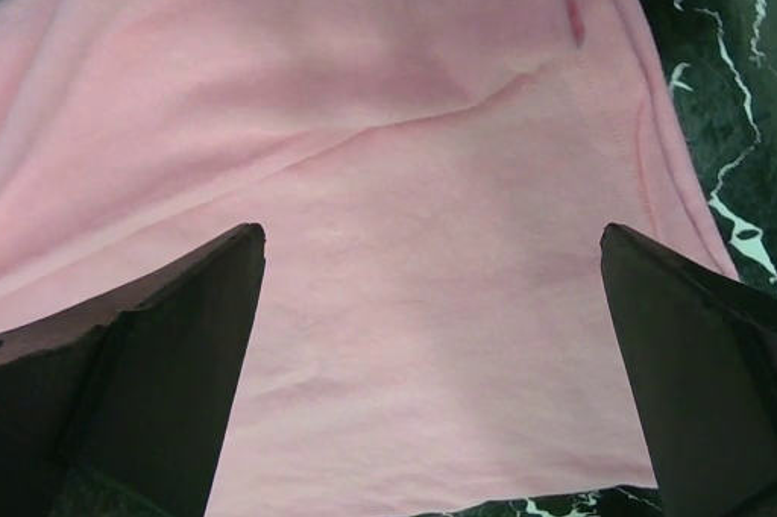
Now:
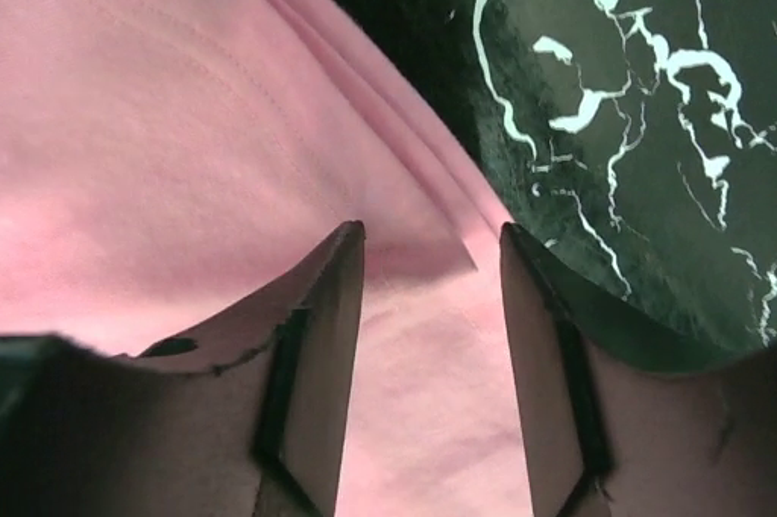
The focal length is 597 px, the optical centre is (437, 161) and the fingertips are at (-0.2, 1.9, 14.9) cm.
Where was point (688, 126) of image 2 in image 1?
out of view
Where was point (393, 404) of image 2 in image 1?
[506, 197]
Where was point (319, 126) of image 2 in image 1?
out of view
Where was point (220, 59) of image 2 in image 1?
out of view
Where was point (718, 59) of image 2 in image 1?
out of view
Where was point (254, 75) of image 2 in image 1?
out of view
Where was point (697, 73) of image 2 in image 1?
out of view
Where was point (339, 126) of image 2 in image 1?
out of view
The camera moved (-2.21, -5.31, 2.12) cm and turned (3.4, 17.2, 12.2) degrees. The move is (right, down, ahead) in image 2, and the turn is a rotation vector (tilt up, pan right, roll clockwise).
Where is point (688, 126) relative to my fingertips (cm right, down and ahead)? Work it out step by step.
In image 1: out of view, so can't triangulate
Depth by eye ≈ 17.1 cm
Right of the camera = (x - centre x) × depth / focal length = (688 - 437) × 17.1 / 597 = 7.2 cm
Down from the camera = (y - centre y) × depth / focal length = (126 - 161) × 17.1 / 597 = -1.0 cm
Offset = (right, down, depth) - fingertips = (7.2, -1.0, 17.1) - (-0.2, 1.9, 14.9) = (7.4, -2.9, 2.2) cm
Between the fingers? no
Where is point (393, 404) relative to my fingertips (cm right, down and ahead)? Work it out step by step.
In image 1: (506, 197)
Lens distortion: small
Corrected for the turn = (506, 197) rotated by (-3.4, -17.2, -12.2) degrees = (336, 237)
Parallax in y = 237 - 404 = -167 px
Pixels from centre = 237 - 161 = 76 px
Depth = (focal length × move down - pixels from centre × move ahead) / parallax = (597 × (-5.31) - 76 × 2.12) / (-167) = (-3170.07 - 161.12) / (-167) = -3331.19 / (-167) = 19.9 cm
Right of the camera = (x - centre x) × depth / focal length = (393 - 437) × 19.9 / 597 = -1.5 cm
Down from the camera = (y - centre y) × depth / focal length = (404 - 161) × 19.9 / 597 = 8.1 cm
Offset = (right, down, depth) - fingertips = (-1.5, 8.1, 19.9) - (-0.2, 1.9, 14.9) = (-1.3, 6.2, 5.0) cm
Between the fingers? no
